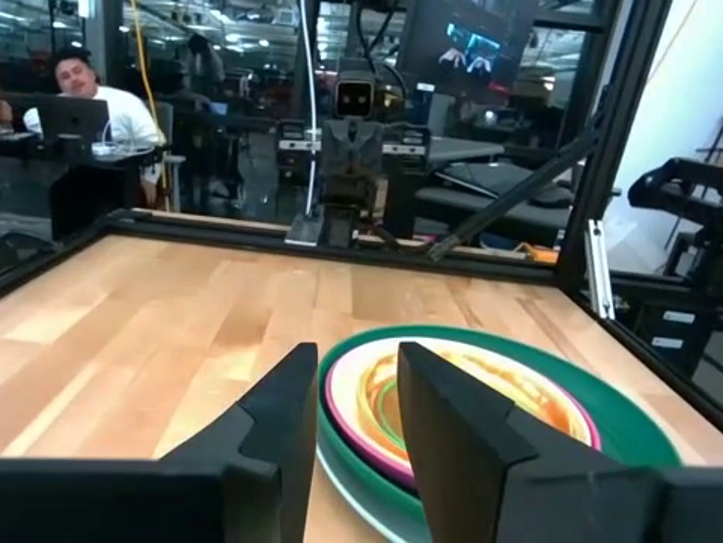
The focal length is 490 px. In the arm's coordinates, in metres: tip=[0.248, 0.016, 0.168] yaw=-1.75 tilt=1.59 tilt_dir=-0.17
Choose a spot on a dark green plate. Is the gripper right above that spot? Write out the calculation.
Dark green plate: pixel (634, 444)
Where the gripper would land: below the picture
Offset right in the picture ≈ 0.255 m
Offset up in the picture ≈ 0.211 m
Picture right, in the arm's axes = (cos(yaw), sin(yaw)) = (cos(-1.75), sin(-1.75)) = (-0.178, -0.984)
Picture up, in the arm's axes = (-sin(yaw), cos(yaw)) = (0.984, -0.178)
Move = offset right × picture right + offset up × picture up = 0.255 × (-0.178, -0.984) + 0.211 × (0.984, -0.178) = (0.162, -0.288) m
Goal = tip + move = (0.248, 0.016) + (0.162, -0.288) = (0.410, -0.272) m
Length of the move = √(0.162² + (-0.288)²) = 0.330 m
Lined up (within 0.02 m)? 0.330 ≥ 0.02, so no
